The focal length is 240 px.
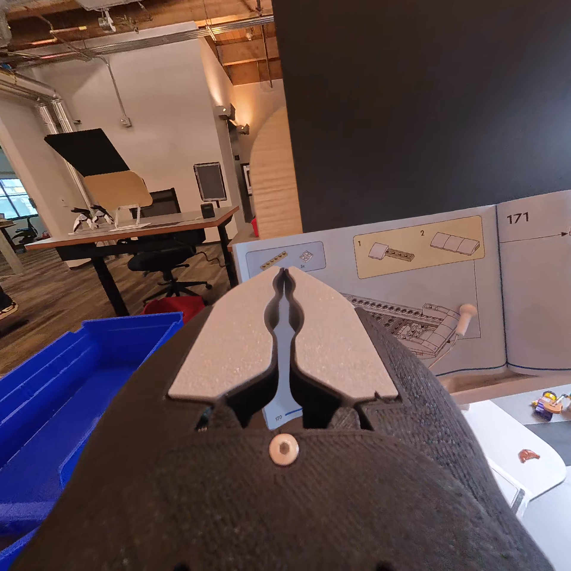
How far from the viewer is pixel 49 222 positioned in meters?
3.71

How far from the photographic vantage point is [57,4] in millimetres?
2668

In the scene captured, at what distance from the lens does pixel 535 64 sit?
16.1 centimetres

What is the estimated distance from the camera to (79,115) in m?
3.70

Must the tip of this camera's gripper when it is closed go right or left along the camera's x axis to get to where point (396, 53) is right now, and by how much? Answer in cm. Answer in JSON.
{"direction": "right", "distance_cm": 7.3}

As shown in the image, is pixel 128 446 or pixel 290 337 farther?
pixel 290 337

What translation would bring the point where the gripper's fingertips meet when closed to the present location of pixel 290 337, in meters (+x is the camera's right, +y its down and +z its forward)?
(0.003, 0.045, 0.019)

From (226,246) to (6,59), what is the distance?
163.68 inches

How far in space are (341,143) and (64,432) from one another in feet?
1.77

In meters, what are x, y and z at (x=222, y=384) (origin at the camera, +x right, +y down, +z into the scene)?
(-0.018, 0.028, 0.067)

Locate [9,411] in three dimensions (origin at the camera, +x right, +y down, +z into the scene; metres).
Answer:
(-0.400, 0.182, 0.347)

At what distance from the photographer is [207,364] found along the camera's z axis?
7.2 centimetres

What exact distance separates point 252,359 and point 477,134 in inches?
8.42

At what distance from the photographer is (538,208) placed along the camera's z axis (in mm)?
160

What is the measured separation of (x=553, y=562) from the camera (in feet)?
0.66

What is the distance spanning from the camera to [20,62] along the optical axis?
3120 mm

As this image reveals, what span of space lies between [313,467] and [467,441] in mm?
38

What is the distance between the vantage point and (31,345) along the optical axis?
6.793 feet

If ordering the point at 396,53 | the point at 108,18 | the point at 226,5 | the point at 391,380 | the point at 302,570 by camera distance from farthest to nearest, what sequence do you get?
the point at 226,5, the point at 108,18, the point at 396,53, the point at 391,380, the point at 302,570

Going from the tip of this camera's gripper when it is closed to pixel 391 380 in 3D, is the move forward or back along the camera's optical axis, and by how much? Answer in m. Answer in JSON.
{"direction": "back", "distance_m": 0.076}

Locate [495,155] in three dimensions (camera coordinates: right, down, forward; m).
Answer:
(0.148, -0.092, 0.169)

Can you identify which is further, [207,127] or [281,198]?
[207,127]

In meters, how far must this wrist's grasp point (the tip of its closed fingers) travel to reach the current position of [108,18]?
3.90

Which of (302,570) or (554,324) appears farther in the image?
(554,324)

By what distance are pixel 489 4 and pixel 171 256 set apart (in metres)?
2.28

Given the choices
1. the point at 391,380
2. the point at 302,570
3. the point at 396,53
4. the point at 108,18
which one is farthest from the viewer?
the point at 108,18

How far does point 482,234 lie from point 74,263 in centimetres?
541.8
